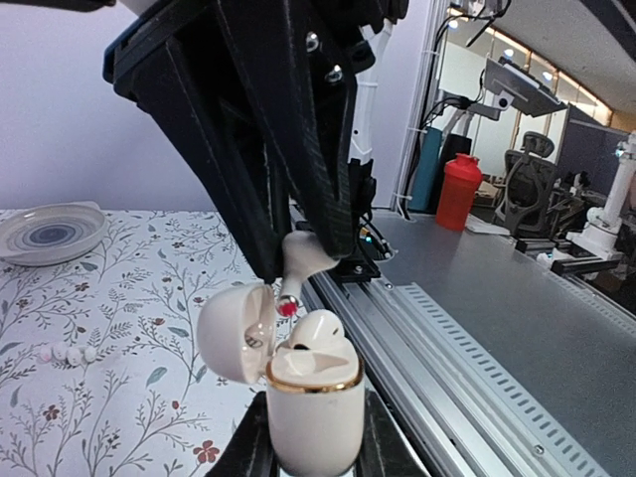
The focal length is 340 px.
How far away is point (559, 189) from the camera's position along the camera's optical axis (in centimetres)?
250.5

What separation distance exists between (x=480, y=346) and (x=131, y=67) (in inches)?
15.35

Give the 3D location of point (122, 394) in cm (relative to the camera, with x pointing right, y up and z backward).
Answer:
(-14.8, -12.3, -21.2)

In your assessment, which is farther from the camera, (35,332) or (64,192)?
(64,192)

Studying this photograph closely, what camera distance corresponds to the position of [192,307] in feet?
1.097

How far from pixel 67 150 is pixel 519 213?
8.942 feet

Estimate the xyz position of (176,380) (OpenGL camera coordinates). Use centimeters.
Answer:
(-11.2, -11.8, -24.1)

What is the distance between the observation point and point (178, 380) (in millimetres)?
241

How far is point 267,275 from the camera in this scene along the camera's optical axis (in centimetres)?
9.6

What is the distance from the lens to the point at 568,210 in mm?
2389

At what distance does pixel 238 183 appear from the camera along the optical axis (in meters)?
0.093

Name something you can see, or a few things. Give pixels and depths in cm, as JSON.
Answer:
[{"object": "metal table rail", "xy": [446, 338], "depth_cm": 34.6}, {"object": "cream-white charging case", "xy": [313, 412], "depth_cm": 5.9}]

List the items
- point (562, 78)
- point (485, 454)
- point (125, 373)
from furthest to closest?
point (562, 78)
point (125, 373)
point (485, 454)

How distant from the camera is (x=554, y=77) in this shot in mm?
3956

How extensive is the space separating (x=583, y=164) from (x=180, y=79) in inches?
147.62

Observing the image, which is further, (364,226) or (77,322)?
(364,226)

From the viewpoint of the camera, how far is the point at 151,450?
0.176m

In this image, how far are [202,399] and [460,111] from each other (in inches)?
31.87
